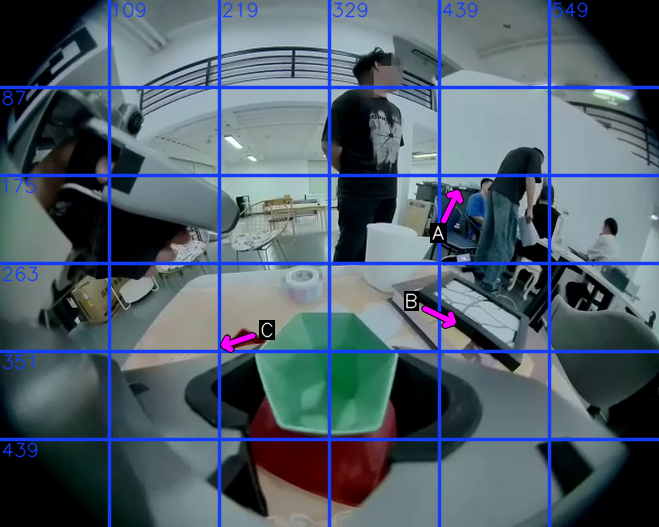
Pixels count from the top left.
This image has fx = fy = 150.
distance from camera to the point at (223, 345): 16 cm
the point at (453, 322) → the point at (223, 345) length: 28 cm
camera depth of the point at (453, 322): 15 cm
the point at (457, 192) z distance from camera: 181 cm
